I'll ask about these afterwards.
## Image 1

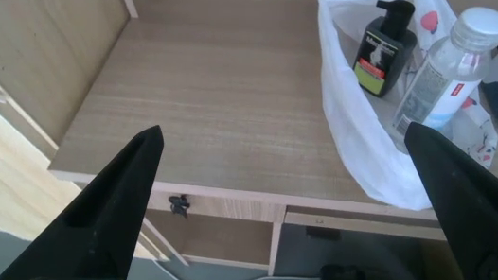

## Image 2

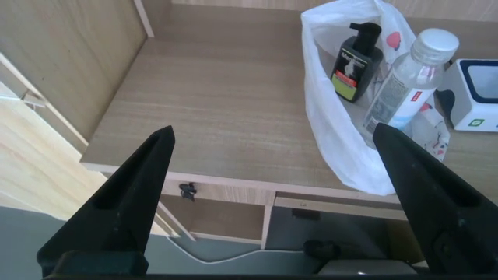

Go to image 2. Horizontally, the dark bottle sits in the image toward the right.
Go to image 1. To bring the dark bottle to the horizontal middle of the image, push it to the left.
